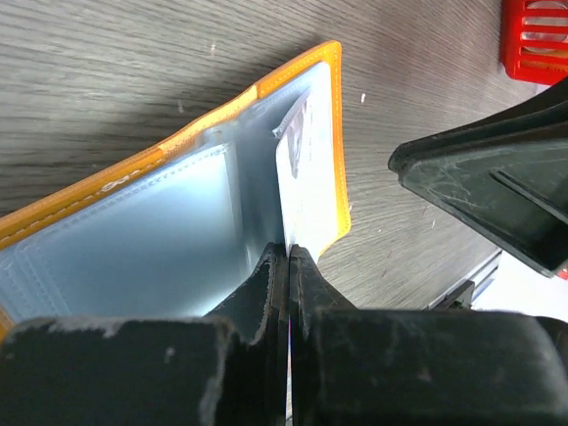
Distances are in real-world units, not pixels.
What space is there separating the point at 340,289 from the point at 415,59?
0.15 meters

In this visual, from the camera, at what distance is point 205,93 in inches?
5.12

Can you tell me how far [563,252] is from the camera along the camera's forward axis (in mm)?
158

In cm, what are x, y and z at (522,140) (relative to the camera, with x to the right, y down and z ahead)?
(9.4, -2.9, 14.7)

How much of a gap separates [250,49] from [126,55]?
4.8 cm

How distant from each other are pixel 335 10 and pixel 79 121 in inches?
4.81

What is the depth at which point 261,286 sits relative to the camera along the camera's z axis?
0.325ft

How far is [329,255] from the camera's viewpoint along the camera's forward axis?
0.22 meters

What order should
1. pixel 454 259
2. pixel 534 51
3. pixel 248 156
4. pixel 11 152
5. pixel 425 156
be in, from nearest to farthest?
pixel 11 152, pixel 248 156, pixel 425 156, pixel 534 51, pixel 454 259

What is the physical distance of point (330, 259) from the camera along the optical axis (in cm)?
22.2

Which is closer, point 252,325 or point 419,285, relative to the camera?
point 252,325

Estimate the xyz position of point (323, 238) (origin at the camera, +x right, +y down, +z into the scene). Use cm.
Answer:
(2.0, 1.3, 19.1)

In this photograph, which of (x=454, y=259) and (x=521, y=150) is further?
(x=454, y=259)

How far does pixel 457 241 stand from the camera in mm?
431

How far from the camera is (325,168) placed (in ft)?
0.58

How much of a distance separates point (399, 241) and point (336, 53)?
17.2 centimetres

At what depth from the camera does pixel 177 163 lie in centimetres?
11.4

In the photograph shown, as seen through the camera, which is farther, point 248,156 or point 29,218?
point 248,156

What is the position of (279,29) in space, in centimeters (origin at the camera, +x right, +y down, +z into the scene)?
(-0.2, -7.1, 14.8)

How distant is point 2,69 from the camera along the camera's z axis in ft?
0.29

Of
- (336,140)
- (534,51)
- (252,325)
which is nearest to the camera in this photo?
(252,325)

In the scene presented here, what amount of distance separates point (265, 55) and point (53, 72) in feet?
0.25

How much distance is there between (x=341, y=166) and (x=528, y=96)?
48.2 centimetres
